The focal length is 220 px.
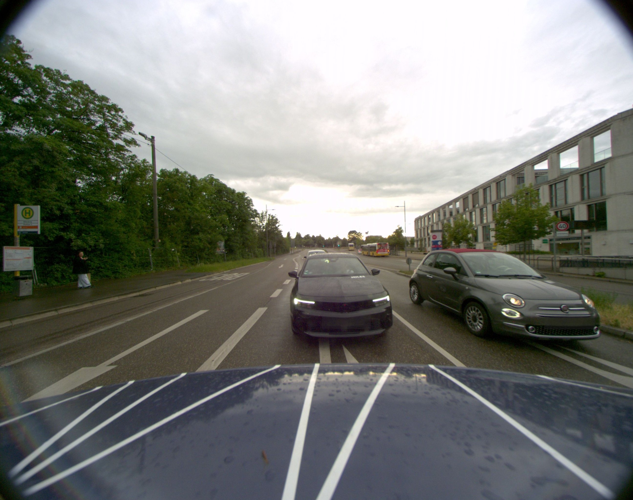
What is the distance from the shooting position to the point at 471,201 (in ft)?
171

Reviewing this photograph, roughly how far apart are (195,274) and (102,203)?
21.8 ft

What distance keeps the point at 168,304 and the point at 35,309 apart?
366cm

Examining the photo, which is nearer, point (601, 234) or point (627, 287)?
point (627, 287)

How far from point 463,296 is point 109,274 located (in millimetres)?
18267

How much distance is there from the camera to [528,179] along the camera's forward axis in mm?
35402

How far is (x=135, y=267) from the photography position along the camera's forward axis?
1661 centimetres

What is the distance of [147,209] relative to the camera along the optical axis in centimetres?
2018

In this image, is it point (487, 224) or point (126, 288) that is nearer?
point (126, 288)

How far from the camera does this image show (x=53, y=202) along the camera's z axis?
31.1 feet

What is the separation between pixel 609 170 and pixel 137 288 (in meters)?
44.1

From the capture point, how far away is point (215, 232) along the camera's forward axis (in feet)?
95.8

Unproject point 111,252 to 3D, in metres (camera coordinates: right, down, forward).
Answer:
(-13.13, 0.00, 14.16)

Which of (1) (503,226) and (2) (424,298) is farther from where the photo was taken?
(1) (503,226)

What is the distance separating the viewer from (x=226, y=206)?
33.0 m

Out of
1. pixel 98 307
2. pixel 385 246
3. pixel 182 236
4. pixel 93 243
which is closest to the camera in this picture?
pixel 98 307

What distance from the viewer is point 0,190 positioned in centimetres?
861

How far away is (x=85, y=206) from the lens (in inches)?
472

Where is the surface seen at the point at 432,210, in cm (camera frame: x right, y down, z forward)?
(3965, -1461, 7649)

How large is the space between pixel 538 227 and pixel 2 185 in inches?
1196

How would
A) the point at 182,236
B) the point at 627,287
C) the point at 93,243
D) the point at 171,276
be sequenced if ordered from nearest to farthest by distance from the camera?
the point at 627,287
the point at 93,243
the point at 171,276
the point at 182,236

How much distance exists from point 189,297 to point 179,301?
2.94 feet

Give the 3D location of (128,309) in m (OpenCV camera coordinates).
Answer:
(-6.31, 1.91, 7.40)
